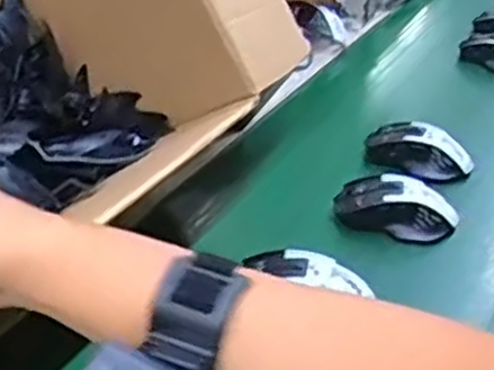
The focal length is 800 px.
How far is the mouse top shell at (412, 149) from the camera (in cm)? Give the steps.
Edge pixels: (367, 137), (473, 170)
Real span ≈ 12.1 cm
Span in pixels = √((473 - 367)² + (170 - 137)²) = 111 px
Depth = focal length × real span / span in pixels = 800 × 12.1 / 111 = 87.2 cm
